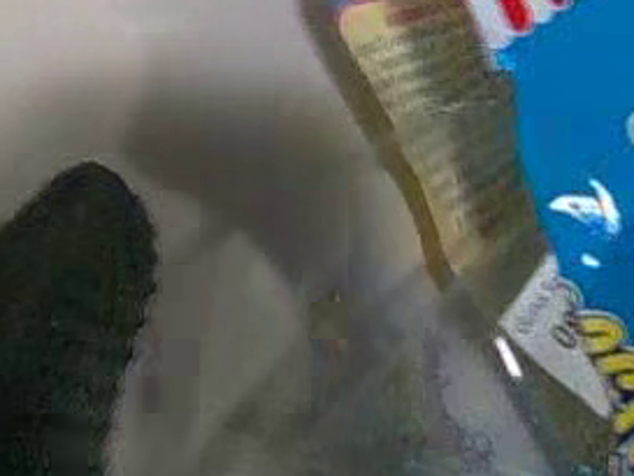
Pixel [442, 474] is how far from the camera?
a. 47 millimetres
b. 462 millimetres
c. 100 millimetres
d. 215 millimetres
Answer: c.
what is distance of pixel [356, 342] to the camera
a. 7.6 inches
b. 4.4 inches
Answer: b.
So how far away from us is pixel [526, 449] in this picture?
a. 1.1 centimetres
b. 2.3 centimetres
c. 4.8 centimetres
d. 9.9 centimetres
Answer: d.
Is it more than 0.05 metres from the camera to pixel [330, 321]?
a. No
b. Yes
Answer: b.
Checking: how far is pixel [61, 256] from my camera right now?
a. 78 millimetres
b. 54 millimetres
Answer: a.
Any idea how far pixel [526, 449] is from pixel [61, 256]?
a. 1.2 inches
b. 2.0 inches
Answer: b.
